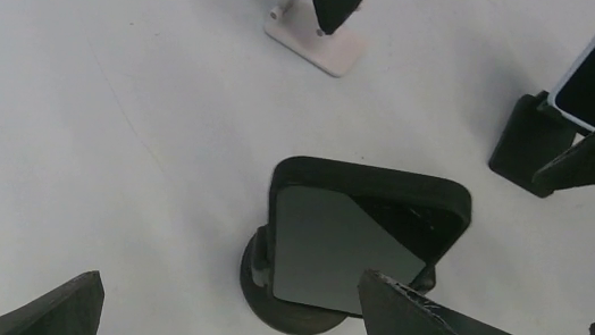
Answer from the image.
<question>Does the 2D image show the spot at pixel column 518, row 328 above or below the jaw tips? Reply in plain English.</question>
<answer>In the 2D image, the spot at pixel column 518, row 328 is below the jaw tips.</answer>
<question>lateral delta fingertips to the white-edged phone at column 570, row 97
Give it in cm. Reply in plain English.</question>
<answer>31.4 centimetres right to line up with the white-edged phone at column 570, row 97.</answer>
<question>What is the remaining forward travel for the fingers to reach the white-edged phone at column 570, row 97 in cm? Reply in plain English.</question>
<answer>Something like 26.7 centimetres.</answer>
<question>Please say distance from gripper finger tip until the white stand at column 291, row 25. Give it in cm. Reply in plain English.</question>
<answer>I estimate 44.6 centimetres.</answer>
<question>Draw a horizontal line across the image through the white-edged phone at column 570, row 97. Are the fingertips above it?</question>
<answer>No.</answer>
